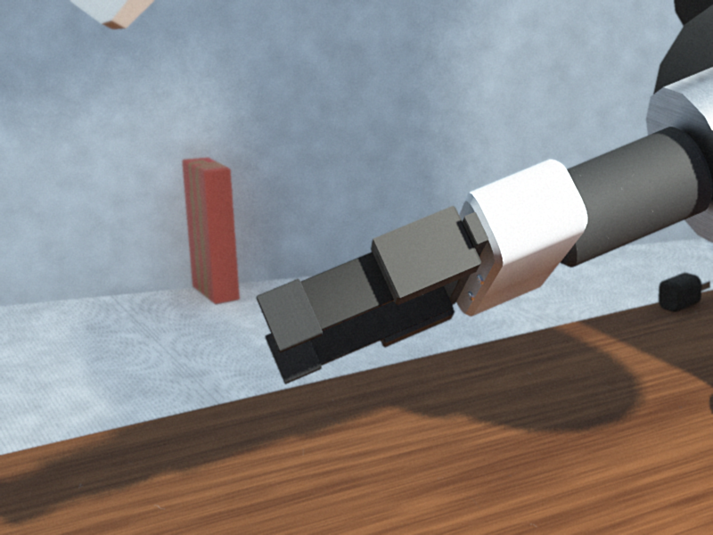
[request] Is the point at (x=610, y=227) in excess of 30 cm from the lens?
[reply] Yes
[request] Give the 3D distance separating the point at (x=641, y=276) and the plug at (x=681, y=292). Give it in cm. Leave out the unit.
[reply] 207.8
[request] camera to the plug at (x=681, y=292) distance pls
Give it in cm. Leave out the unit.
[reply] 100.2
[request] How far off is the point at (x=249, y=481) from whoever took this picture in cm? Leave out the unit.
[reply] 75.2
